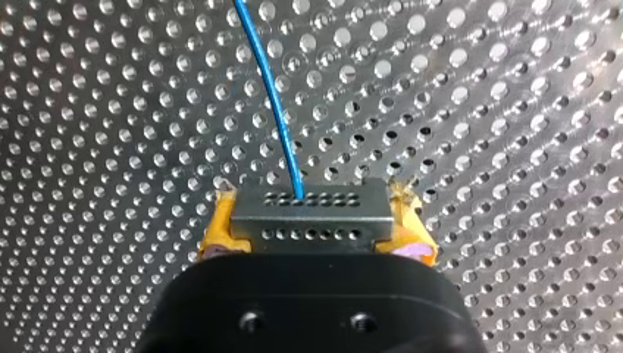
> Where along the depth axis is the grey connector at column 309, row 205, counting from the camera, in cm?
Roughly 12.3 cm.
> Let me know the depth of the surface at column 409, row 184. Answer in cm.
The camera is 27.5 cm from the surface at column 409, row 184.
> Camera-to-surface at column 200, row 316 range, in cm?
The camera is 7.6 cm from the surface at column 200, row 316.
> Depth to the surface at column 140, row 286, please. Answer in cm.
Estimated at 37.0 cm.
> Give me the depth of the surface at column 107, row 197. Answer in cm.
Estimated at 33.6 cm.
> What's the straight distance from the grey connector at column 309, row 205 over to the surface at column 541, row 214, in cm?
Roughly 19.8 cm in a straight line.
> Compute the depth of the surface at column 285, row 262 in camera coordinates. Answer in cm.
The surface at column 285, row 262 sits about 8.8 cm away.
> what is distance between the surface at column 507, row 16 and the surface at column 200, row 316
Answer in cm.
Just about 21.6 cm.
